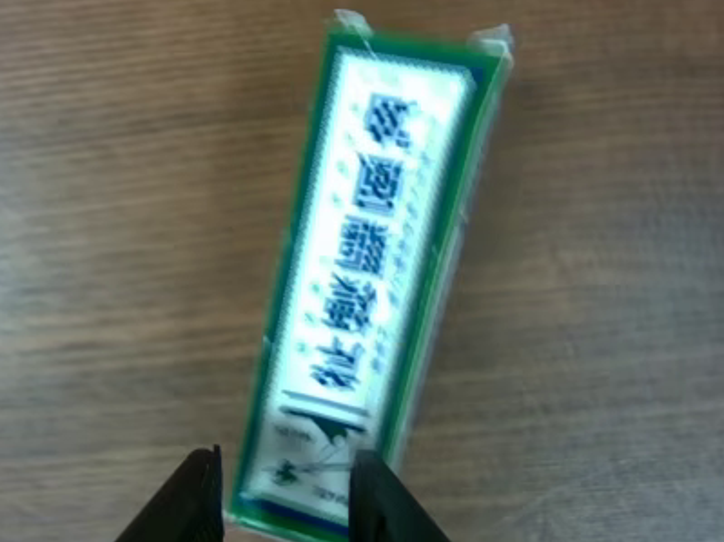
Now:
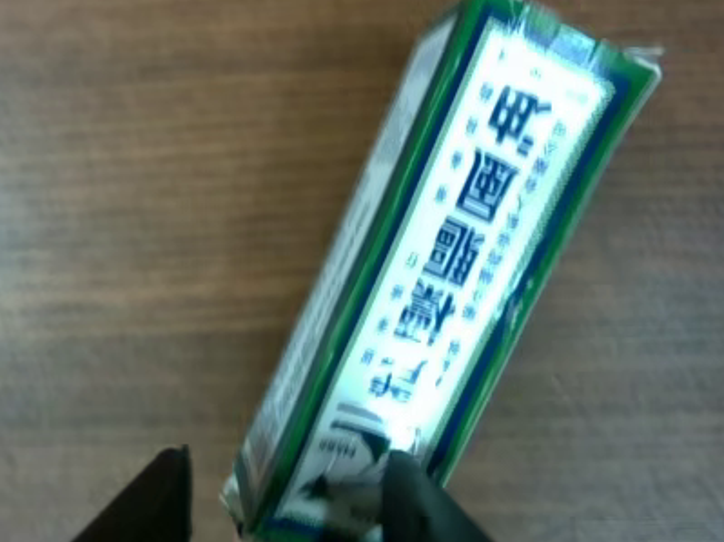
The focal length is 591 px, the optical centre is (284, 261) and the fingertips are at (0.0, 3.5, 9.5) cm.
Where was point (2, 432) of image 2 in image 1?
[27, 460]
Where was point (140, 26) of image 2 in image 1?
[126, 85]
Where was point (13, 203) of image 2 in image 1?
[23, 253]
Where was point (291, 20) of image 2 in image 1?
[261, 71]
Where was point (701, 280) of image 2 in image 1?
[646, 285]
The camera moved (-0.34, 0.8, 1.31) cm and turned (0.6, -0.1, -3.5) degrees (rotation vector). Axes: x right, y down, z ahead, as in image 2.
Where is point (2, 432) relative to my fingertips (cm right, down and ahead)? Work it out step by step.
In image 1: (27, 460)
Lens distortion: small
With the camera's turn undone = (27, 460) rotated by (-0.6, 0.1, 3.5) degrees = (15, 451)
Parallax in y = 451 − 432 = 19 px
Pixels from centre = 451 − 261 = 190 px
Depth = (focal length × move down − pixels from centre × move ahead) ÷ parallax = (591 × 0.8 − 190 × 1.31) ÷ 19 = (472.8 − 248.9) ÷ 19 = 223.9 ÷ 19 = 11.8 cm
Right of the camera = (x − centre x) × depth ÷ focal length = (2 − 284) × 11.8 ÷ 591 = -5.6 cm
Down from the camera = (y − centre y) × depth ÷ focal length = (432 − 261) × 11.8 ÷ 591 = 3.4 cm
From the fingertips = (right, down, depth) − fingertips = (-5.6, 3.4, 11.8) − (0.0, 3.5, 9.5) = (-5.6, -0.1, 2.3) cm
Would closing now pinch that exact spot? no
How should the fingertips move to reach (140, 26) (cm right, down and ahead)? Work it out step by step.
In image 1: (126, 85)
Lens distortion: small
With the camera's turn undone = (126, 85) rotated by (-0.6, 0.1, 3.5) degrees = (138, 83)
Parallax in y = 83 − 26 = 57 px
Pixels from centre = 83 − 261 = -178 px
Depth = (focal length × move down − pixels from centre × move ahead) ÷ parallax = (591 × 0.8 − (-178) × 1.31) ÷ 57 = (472.8 − (-233.18)) ÷ 57 = 705.98 ÷ 57 = 12.4 cm
Right of the camera = (x − centre x) × depth ÷ focal length = (140 − 284) × 12.4 ÷ 591 = -3.0 cm
Down from the camera = (y − centre y) × depth ÷ focal length = (26 − 261) × 12.4 ÷ 591 = -4.9 cm
From the fingertips = (right, down, depth) − fingertips = (-3.0, -4.9, 12.4) − (0.0, 3.5, 9.5) = (-3.0, -8.4, 2.9) cm
Would closing now pinch that exact spot? no
